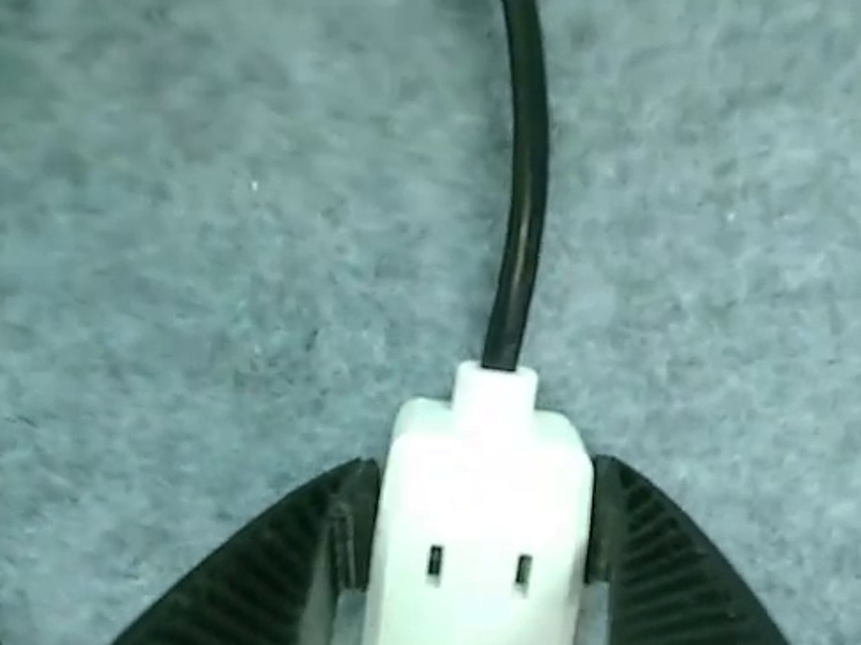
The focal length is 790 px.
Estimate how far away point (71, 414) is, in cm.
11.5
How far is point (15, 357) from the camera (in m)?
0.113
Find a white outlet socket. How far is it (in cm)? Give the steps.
Pixel: (472, 622)
Edge pixels: (373, 548), (584, 574)
Apparent size = sqrt((584 - 373)^2 + (574 - 548)^2) = 213 px
True size: about 2.9 cm
Depth = focal length * true size / apparent size = 790 * 2.9 / 213 = 10.8 cm
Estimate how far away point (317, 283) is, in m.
0.109
